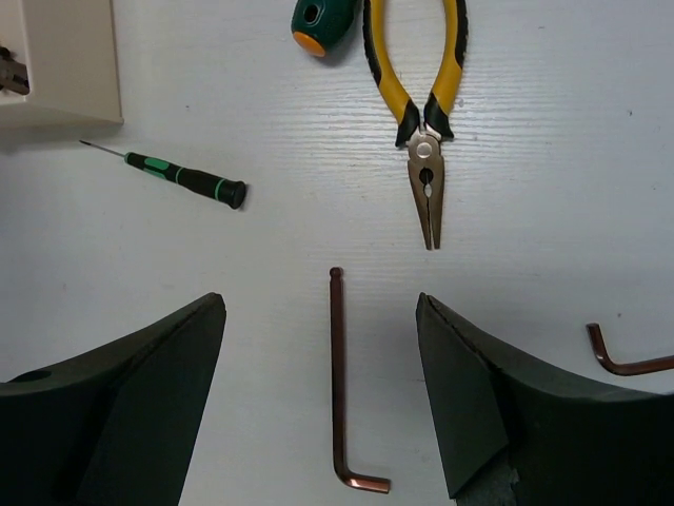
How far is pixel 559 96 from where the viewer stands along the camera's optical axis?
0.233 meters

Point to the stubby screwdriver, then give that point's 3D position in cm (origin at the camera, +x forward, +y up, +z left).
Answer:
[317,21], at (23.1, 13.4, 1.1)

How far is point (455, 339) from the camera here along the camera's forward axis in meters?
0.102

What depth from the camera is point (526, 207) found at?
9.67 inches

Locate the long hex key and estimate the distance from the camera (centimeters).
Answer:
(337, 391), 28.9 centimeters

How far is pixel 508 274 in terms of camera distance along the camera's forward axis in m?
0.253

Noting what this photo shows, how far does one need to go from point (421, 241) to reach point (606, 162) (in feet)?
0.369

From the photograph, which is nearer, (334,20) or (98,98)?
(334,20)

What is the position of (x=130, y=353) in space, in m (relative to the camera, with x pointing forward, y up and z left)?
(0.089, -0.021, 0.045)

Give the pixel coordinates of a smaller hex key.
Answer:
(630, 368)

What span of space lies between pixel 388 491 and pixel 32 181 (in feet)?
1.227

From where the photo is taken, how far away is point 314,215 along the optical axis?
0.920 ft

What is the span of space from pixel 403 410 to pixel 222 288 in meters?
0.156

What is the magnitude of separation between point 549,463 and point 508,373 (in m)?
0.020

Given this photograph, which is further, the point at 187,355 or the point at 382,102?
the point at 382,102

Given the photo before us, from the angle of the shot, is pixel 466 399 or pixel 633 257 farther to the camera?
pixel 633 257

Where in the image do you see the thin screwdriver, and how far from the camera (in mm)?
(180,177), 289 mm

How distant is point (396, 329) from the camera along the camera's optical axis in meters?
0.276

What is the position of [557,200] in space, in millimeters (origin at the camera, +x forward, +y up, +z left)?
(240, 34, -129)

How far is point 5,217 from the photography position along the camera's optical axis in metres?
0.354

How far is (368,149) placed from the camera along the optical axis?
0.265 meters
